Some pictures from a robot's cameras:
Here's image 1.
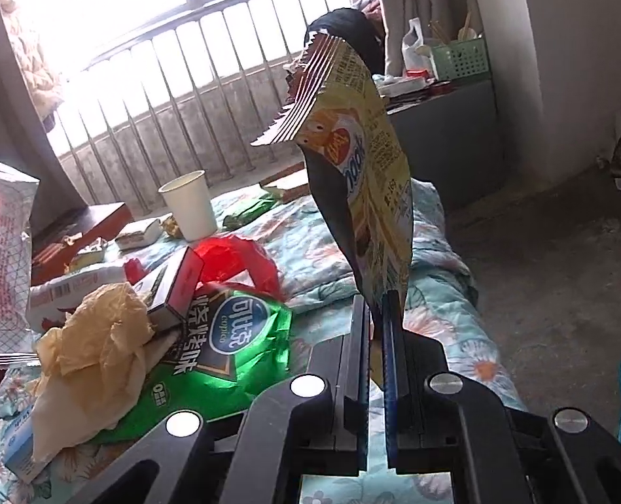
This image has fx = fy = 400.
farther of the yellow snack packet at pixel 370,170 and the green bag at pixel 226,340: The green bag
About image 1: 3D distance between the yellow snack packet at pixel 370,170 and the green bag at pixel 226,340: 238 mm
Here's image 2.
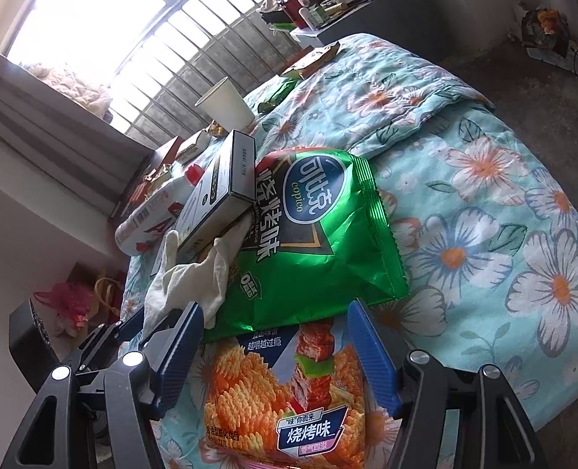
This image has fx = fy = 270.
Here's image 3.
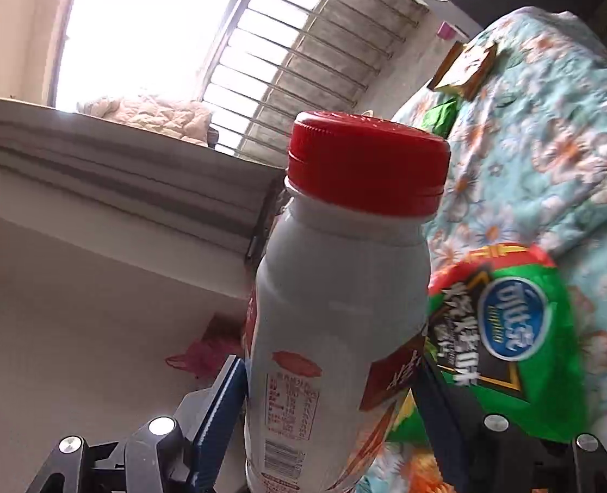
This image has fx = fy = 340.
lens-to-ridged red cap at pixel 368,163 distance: 69 mm
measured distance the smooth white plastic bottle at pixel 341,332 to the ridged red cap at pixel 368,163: 40 mm
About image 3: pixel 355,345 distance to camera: 80 mm
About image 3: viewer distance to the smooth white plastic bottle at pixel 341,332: 80 mm
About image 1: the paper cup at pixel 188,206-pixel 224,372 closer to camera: Pixel 224,372
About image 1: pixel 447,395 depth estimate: 74 mm
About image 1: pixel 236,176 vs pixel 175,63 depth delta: 376 mm
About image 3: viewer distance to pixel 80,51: 1878 mm
